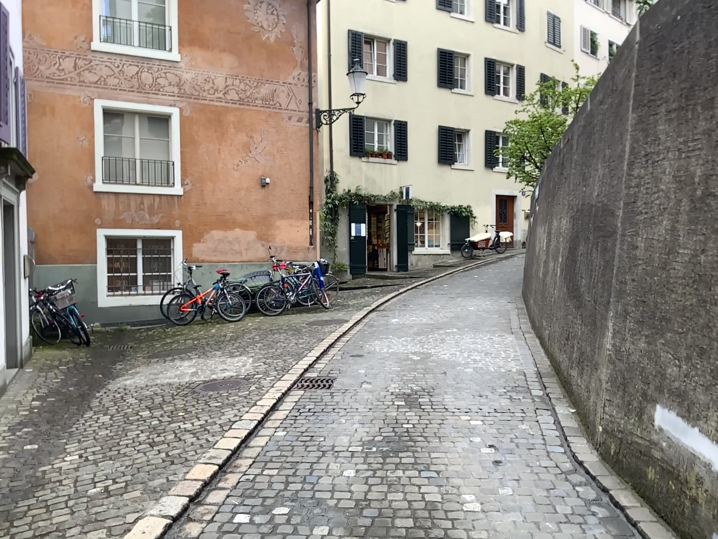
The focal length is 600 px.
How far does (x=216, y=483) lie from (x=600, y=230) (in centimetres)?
316

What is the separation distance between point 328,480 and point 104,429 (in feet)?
6.67

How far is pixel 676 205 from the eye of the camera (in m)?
3.15

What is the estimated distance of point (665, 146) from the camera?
3365mm

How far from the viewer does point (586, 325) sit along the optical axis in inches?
177

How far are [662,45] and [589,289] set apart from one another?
5.81 ft

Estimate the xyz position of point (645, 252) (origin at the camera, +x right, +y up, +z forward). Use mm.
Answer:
(1689, 99, 3451)

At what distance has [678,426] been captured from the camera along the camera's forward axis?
9.43 feet

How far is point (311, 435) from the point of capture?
432cm

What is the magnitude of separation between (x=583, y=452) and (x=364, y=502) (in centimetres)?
157

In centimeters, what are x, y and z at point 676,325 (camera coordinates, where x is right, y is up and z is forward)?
(164, -28, 303)

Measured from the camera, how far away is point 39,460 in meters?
3.94

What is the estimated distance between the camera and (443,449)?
4016 mm

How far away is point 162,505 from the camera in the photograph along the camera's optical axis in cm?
318

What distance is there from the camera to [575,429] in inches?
167

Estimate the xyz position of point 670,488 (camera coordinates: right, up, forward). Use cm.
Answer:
(157, -108, 294)
